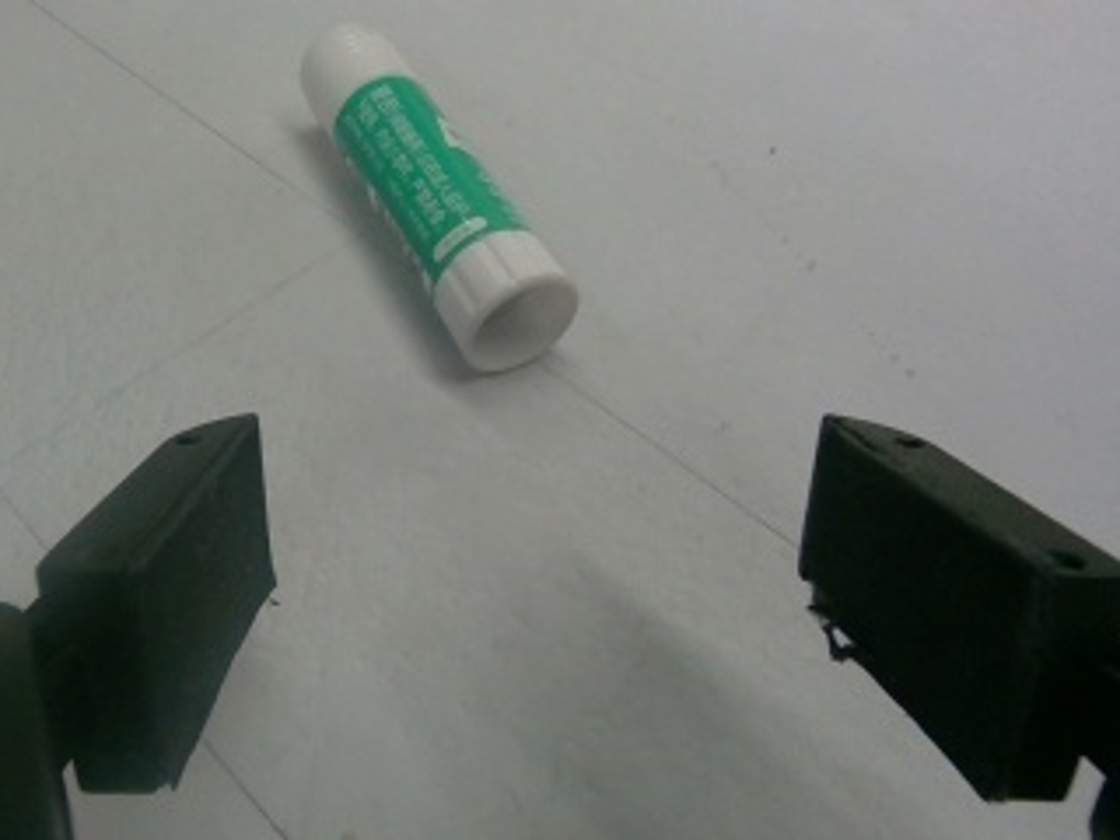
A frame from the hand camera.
(1) How wide is the glue stick, for grasping purposes, in metres? Roughly is fine. Leave out the unit.
Solution: 0.02
(2) How far does the glue stick lie from the point of view of this shot, in metres? Roughly is fine. Leave out the unit.
Solution: 0.14
